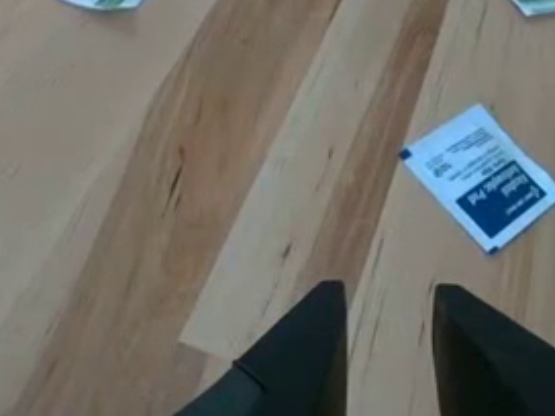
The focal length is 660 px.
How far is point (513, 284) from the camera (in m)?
0.230
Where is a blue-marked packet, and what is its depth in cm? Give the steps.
Location: (492, 188)
Edges: (439, 129), (528, 225)
Size in the image = sqrt((528 - 439)^2 + (225 - 129)^2) = 131 px
True size: about 5.0 cm
Distance = focal length * true size / size in the image = 660 * 5.0 / 131 = 25.2 cm
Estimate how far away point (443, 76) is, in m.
0.274
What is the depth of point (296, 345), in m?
0.080
